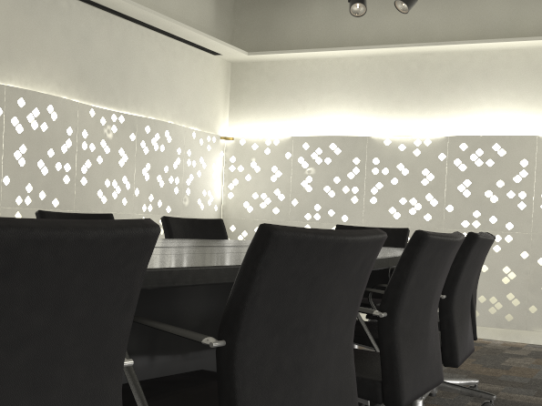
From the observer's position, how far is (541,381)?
4.11 meters

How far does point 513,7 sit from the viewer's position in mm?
5662

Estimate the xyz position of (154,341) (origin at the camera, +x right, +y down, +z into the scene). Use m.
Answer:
(-0.30, 0.35, 2.03)

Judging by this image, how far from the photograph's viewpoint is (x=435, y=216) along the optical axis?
5683mm

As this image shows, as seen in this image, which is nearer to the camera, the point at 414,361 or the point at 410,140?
the point at 414,361

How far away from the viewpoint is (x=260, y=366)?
1445 millimetres

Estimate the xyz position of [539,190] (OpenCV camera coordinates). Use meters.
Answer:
(1.79, -0.08, 5.39)

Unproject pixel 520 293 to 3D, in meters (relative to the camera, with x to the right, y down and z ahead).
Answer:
(1.68, 0.61, 5.41)

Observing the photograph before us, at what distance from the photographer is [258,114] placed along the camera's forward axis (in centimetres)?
650

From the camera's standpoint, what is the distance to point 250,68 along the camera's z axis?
21.5 ft

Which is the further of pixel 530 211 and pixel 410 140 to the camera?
pixel 410 140

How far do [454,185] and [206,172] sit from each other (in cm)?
187

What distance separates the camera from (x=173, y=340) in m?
2.09

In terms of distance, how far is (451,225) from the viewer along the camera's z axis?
5.64m

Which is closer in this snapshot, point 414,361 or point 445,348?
point 414,361

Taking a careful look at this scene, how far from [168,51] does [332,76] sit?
50.2 inches

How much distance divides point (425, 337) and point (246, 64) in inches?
185

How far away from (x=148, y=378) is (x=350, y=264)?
0.71 metres

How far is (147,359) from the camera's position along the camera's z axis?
6.59ft

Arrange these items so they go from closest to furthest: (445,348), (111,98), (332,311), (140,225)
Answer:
(140,225) < (332,311) < (445,348) < (111,98)

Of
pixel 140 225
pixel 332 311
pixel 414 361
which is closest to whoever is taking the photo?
pixel 140 225

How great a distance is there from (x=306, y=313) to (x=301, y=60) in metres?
5.02

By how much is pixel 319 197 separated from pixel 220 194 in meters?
0.83
